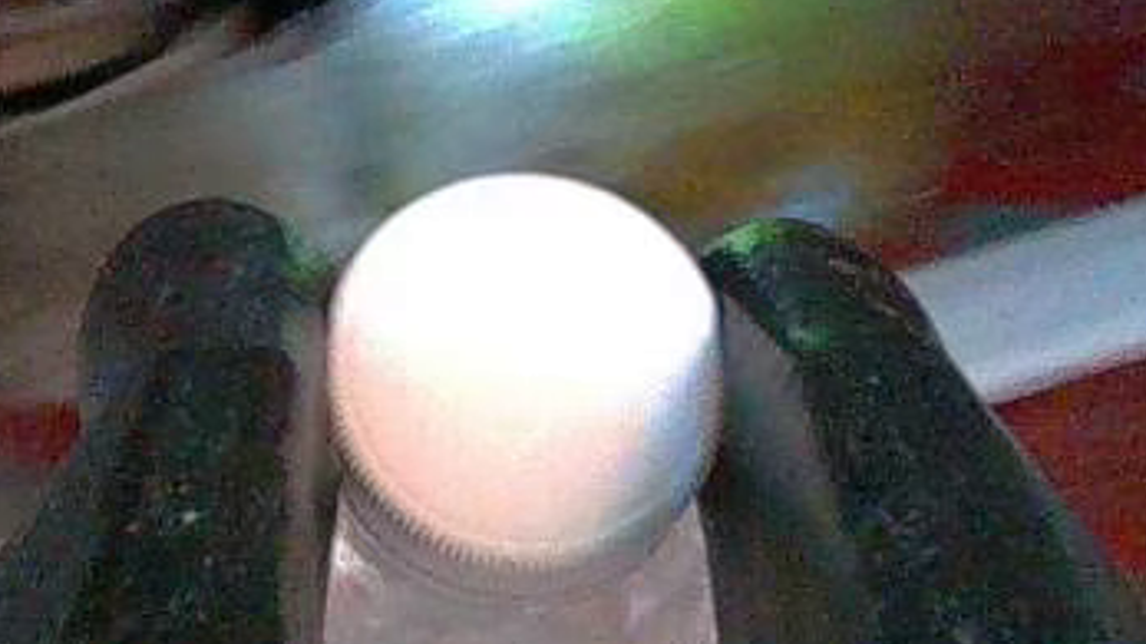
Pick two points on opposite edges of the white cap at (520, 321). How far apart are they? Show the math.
True size ≈ 2.7 cm
Edges: (513, 175), (534, 577)
Size in the image = √((534 - 513)² + (577 - 175)²) = 403 px
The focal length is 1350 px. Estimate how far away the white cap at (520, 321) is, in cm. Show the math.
Depth = focal length · true size / size in the image = 1350 · 2.7 / 403 = 9.0 cm
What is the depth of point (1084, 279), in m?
0.28
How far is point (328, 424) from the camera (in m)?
0.09
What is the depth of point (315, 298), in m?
0.09
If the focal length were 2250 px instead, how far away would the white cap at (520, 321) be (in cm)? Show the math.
Depth = focal length · true size / size in the image = 2250 · 2.7 / 403 = 15.1 cm
